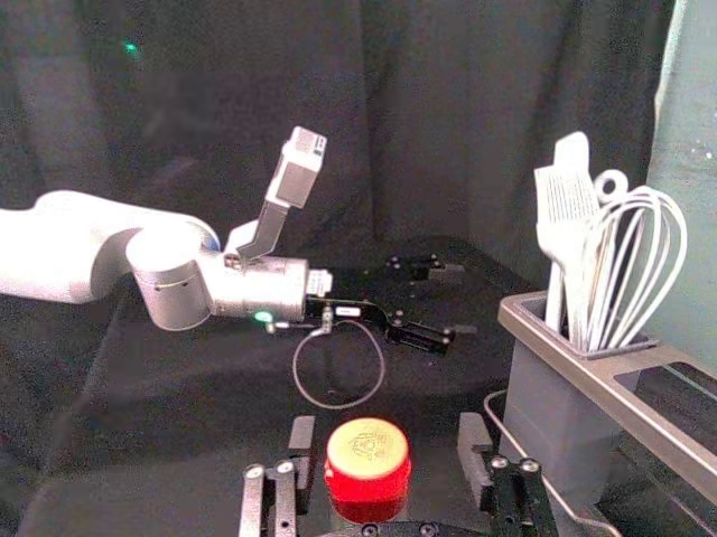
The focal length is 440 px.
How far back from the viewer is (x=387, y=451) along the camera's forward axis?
0.154 meters

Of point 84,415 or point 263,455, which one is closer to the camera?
point 263,455

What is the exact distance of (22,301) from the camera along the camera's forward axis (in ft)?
2.538

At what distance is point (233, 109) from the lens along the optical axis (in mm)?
707

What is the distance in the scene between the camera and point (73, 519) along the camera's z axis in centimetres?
32.3

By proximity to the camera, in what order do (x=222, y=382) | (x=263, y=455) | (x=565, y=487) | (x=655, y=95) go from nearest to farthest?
(x=565, y=487) < (x=263, y=455) < (x=222, y=382) < (x=655, y=95)

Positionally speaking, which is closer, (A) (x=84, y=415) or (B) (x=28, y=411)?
(A) (x=84, y=415)

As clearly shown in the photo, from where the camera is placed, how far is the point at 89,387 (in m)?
0.465

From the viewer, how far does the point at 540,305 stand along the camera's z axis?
27.8 centimetres

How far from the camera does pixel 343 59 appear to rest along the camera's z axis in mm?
696

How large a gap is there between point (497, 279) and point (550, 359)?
487 millimetres

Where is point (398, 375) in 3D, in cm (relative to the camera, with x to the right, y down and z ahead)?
(4.3, 11.3, 47.1)

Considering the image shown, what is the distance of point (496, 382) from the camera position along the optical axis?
457 millimetres

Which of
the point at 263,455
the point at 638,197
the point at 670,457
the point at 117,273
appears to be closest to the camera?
the point at 670,457

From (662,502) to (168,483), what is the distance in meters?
0.378

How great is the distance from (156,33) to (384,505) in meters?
0.727

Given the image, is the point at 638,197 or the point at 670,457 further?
the point at 638,197

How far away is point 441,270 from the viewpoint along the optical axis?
16.83 inches

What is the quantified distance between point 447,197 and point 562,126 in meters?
0.235

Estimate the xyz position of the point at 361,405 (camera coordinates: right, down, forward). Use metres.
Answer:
(0.003, 0.133, 0.429)

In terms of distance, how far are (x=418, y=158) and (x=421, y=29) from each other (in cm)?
20.7

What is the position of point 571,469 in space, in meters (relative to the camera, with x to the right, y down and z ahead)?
(0.127, 0.119, 0.260)

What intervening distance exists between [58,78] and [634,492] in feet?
2.850
